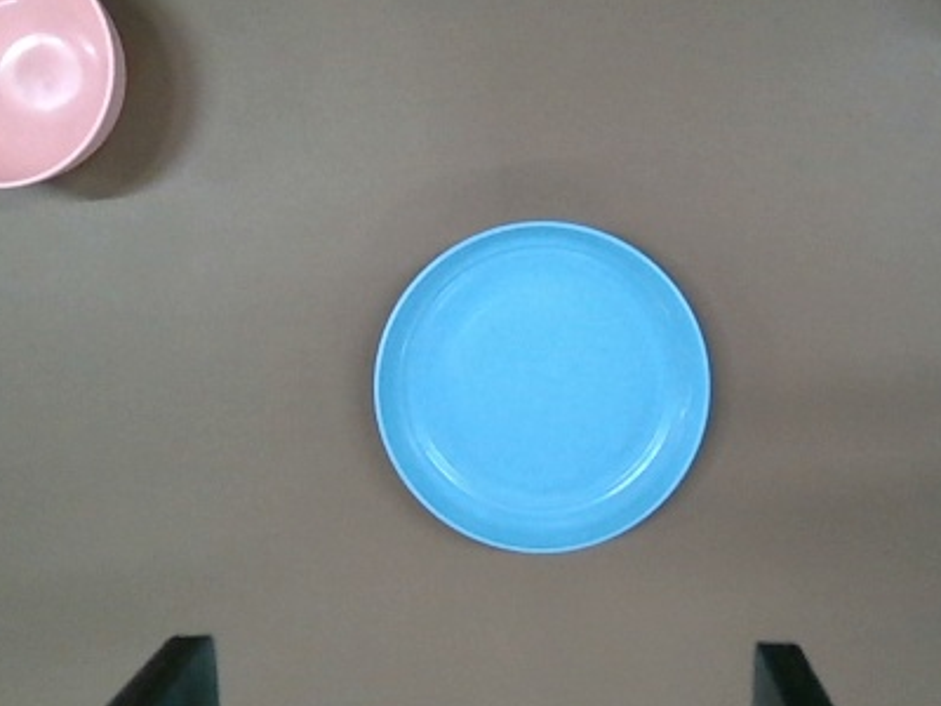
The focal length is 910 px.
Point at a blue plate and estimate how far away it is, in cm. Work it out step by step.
Position in the image: (539, 365)
Edge pixels: (375, 387), (709, 387)
Span in the image = 709 - 375 = 334 px
Actual span: about 20.0 cm
Depth = focal length * actual span / span in the image = 910 * 20.0 / 334 = 54.5 cm
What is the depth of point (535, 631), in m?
0.578
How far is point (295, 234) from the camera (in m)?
0.552
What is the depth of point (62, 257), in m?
0.553
